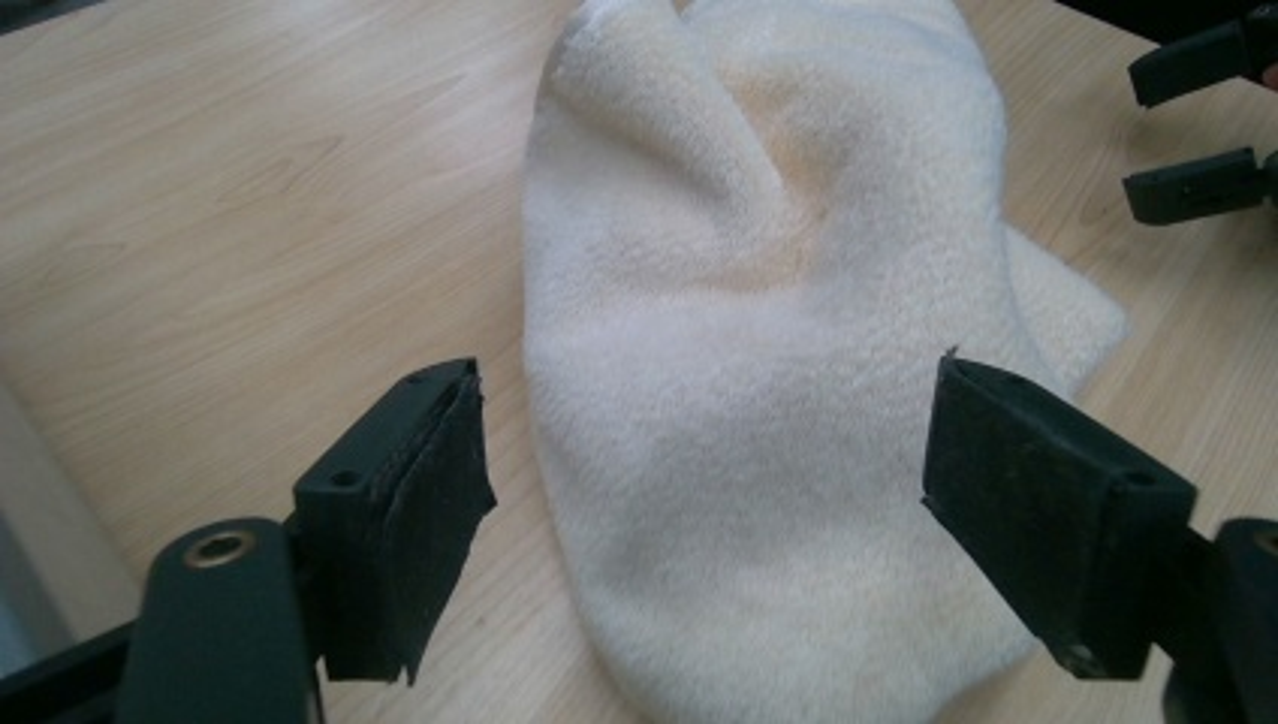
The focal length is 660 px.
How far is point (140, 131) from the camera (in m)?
0.301
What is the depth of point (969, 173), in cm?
17.4
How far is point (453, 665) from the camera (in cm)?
18.2
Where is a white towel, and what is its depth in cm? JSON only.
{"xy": [773, 248], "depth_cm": 18.5}
